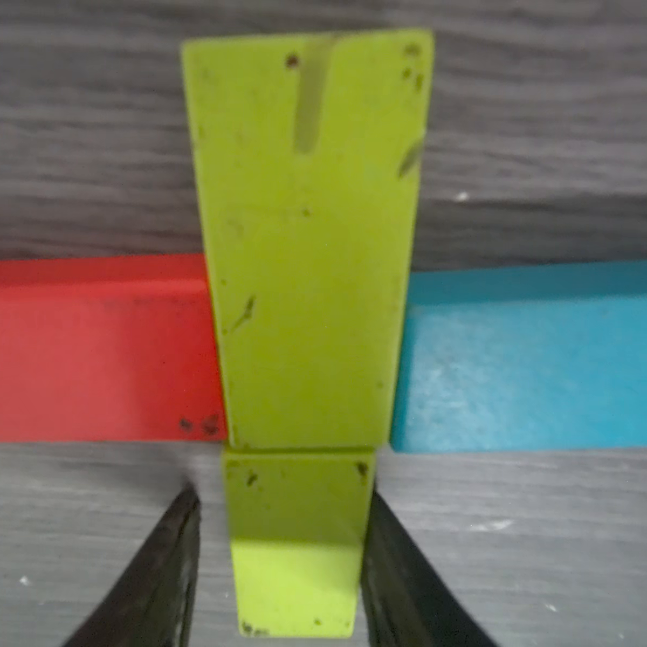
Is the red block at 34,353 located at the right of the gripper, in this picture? No
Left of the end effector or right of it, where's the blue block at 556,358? Right
